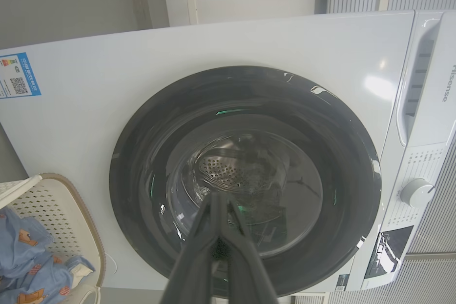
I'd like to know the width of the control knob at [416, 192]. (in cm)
~5.1 cm
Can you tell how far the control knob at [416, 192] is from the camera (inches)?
~16.9 in
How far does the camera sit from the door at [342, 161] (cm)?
~38.4 cm
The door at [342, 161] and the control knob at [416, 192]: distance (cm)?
~17.4 cm
